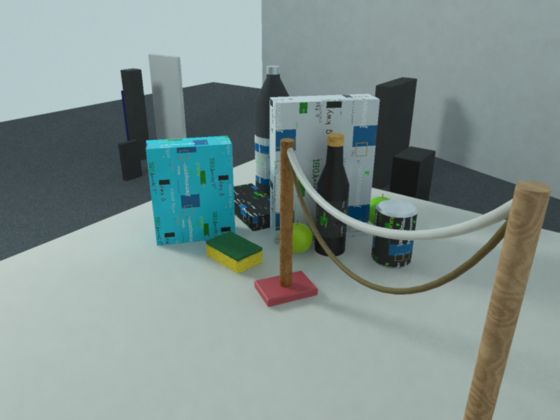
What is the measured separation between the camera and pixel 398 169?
2.266m

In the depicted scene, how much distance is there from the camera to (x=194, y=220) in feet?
3.095

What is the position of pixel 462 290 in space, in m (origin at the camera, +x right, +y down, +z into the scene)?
(0.311, 0.137, 0.811)

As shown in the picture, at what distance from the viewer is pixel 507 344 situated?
363mm

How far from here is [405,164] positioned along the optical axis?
2.237m

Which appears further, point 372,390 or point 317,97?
point 317,97

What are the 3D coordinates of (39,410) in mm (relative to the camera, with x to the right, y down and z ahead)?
(-289, 241, 571)

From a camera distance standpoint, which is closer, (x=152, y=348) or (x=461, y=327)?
(x=152, y=348)

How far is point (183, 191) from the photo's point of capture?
2.999 feet

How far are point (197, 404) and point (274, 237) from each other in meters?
0.432

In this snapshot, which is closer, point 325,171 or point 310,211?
point 325,171

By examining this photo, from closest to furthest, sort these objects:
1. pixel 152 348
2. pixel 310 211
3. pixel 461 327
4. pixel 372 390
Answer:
pixel 372 390 < pixel 152 348 < pixel 461 327 < pixel 310 211

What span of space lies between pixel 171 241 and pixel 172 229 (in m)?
0.026

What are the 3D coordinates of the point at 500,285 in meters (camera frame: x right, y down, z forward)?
(0.161, 0.055, 0.347)

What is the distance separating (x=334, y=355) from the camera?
2.171 feet

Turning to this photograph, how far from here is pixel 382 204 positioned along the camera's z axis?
866mm

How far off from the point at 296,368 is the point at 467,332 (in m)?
0.269

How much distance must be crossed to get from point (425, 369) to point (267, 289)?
0.895 ft

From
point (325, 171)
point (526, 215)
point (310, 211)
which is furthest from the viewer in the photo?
point (310, 211)

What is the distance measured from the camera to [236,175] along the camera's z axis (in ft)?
4.338

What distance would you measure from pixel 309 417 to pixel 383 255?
376 millimetres

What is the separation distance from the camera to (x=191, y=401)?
585 mm

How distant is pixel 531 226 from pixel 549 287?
593 millimetres
